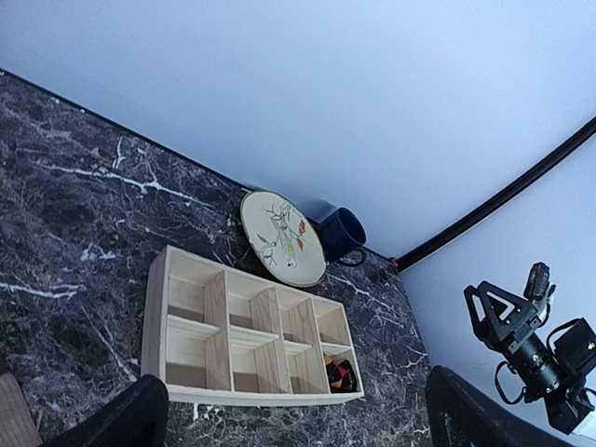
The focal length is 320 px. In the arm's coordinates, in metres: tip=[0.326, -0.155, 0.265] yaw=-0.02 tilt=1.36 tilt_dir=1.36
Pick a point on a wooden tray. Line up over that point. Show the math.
Wooden tray: at (199, 351)
Spot straight below the gripper: (112, 441)
Error right in the image ≈ 0.071 m
Error up in the image ≈ 0.130 m
Image right, in the arm's axes = (cos(yaw), sin(yaw)) = (cos(-0.02), sin(-0.02)) = (1.000, -0.020)
Image up, in the arm's axes = (-sin(yaw), cos(yaw)) = (0.020, 1.000)
Move = error right × image right + error up × image up = 0.071 × (1.000, -0.020) + 0.130 × (0.020, 1.000) = (0.074, 0.129) m
Target = tip + move = (0.326, -0.155) + (0.074, 0.129) = (0.400, -0.026) m
Distance to move = √(0.074² + 0.129²) = 0.149 m
Lined up before moving (within 0.02 m)? 0.149 ≥ 0.02, so no
